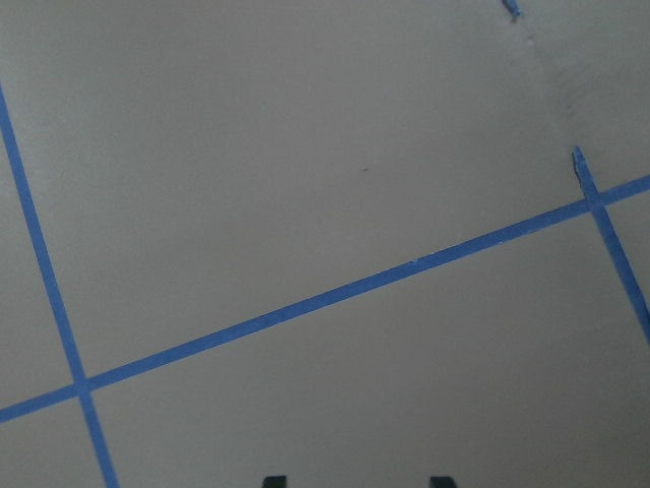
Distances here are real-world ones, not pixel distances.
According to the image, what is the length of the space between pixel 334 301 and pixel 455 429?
0.124 metres

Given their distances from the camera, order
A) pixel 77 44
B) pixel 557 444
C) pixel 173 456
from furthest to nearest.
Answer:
pixel 77 44, pixel 173 456, pixel 557 444

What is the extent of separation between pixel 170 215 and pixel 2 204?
0.466 ft

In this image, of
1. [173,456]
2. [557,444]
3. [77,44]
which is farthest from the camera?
[77,44]

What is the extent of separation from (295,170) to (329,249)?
0.066 metres

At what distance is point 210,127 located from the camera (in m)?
0.369

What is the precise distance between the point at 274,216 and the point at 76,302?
0.170m

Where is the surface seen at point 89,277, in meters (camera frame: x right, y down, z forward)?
(-0.184, 0.024, 0.369)

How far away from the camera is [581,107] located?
341 mm

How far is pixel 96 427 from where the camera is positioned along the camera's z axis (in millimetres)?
359

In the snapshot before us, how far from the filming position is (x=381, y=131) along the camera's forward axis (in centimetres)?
35.5

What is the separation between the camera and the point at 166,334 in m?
0.359

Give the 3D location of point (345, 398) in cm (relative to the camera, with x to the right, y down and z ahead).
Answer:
(1.5, 11.0, 34.3)

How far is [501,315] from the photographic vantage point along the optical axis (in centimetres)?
33.6

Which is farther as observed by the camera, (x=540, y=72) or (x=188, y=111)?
(x=188, y=111)

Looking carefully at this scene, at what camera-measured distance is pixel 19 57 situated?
391mm

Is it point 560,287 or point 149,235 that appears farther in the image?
point 149,235

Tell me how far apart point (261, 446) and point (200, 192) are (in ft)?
0.642

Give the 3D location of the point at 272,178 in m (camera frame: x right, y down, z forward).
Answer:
(-0.040, -0.052, 0.360)

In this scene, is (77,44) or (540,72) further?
(77,44)

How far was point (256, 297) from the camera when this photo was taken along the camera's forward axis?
355mm

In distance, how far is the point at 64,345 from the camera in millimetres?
367

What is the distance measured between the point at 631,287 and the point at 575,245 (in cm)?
4.7
